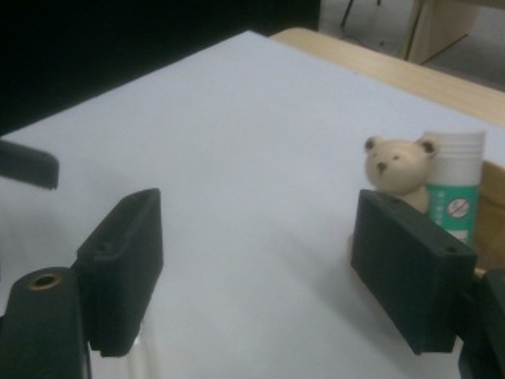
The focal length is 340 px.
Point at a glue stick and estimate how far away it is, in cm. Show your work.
Position in the image: (453, 180)
Edges: (428, 187), (478, 187)
Size in the image = 478 - 428 = 50 px
Physical size: about 2.2 cm
Depth = focal length * physical size / size in the image = 340 * 2.2 / 50 = 15.0 cm
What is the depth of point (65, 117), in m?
0.40
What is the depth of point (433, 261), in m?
0.07
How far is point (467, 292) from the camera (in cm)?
6.8
